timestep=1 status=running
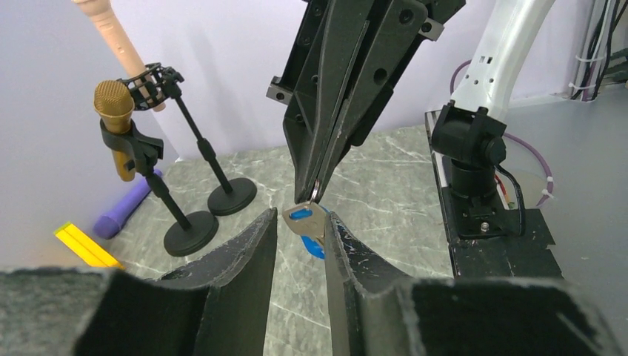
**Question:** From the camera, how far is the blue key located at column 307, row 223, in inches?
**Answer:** About 6.8 inches.

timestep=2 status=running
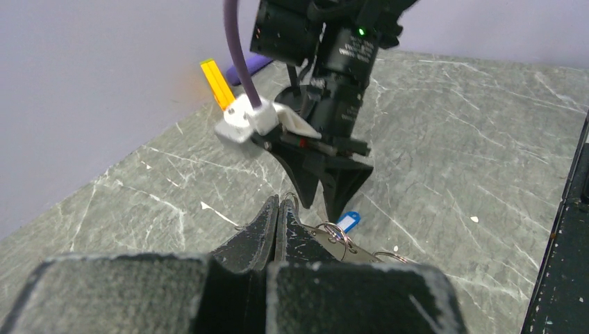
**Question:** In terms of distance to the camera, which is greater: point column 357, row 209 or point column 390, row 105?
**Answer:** Point column 390, row 105.

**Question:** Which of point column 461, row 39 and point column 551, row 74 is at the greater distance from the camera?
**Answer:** Point column 461, row 39.

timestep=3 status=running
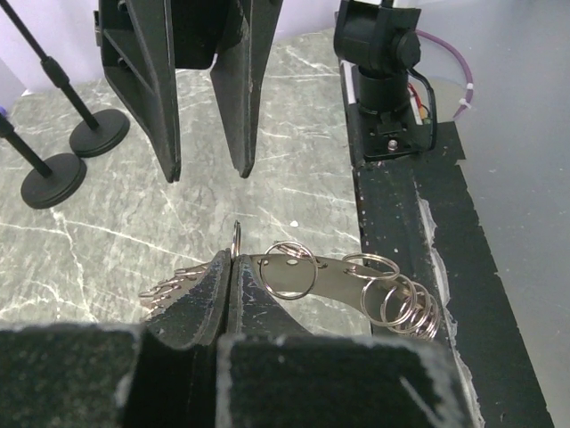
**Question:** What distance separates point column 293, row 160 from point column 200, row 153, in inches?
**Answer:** About 5.7 inches.

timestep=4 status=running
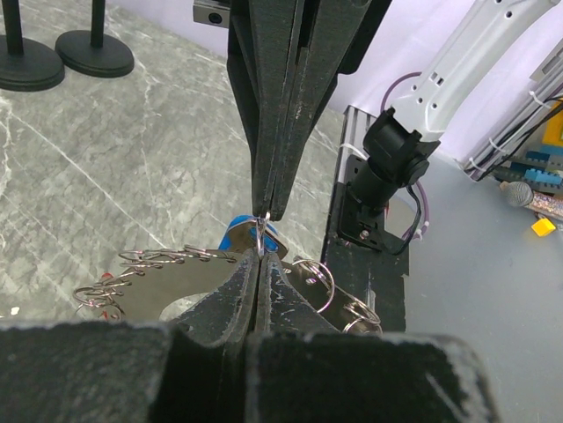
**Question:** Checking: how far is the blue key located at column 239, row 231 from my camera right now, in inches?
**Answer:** About 6.3 inches.

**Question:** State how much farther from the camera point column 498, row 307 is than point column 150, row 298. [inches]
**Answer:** About 14.9 inches.

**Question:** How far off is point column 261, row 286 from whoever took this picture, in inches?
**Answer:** About 4.1 inches.

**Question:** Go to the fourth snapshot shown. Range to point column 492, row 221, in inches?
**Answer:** About 28.1 inches.

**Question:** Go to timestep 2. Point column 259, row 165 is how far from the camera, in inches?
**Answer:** About 21.0 inches.

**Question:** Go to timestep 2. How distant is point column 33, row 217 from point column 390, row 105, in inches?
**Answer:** About 28.0 inches.

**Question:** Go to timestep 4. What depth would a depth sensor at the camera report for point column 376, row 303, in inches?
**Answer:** About 18.1 inches.

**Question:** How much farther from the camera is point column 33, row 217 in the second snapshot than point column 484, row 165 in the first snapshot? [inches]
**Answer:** 4.8 inches.

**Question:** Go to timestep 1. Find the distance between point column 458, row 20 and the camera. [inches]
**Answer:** About 24.2 inches.

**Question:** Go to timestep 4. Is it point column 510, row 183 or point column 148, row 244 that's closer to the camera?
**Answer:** Point column 148, row 244.

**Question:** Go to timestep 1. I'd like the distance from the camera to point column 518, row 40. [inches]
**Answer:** About 15.2 inches.

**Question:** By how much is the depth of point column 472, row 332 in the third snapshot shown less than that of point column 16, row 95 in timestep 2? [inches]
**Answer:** 5.6 inches.

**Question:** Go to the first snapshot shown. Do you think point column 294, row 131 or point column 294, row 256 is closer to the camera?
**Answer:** Point column 294, row 131.

